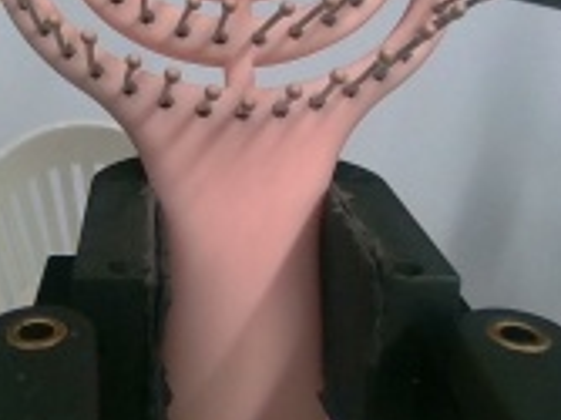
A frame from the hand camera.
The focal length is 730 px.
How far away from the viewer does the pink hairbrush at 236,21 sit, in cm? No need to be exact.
about 9cm

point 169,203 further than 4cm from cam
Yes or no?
yes

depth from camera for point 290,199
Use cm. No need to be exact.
about 8cm

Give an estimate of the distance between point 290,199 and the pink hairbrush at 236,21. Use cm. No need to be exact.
about 2cm

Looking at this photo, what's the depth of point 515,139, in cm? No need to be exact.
about 40cm

